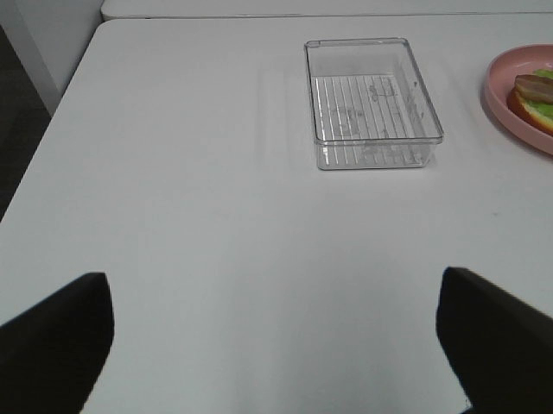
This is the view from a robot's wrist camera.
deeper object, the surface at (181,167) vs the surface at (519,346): the surface at (181,167)
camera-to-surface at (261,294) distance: 38 centimetres
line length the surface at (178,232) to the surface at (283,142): 17 centimetres
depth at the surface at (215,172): 47 centimetres
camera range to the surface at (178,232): 42 centimetres
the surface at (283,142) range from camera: 50 centimetres
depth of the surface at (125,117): 53 centimetres
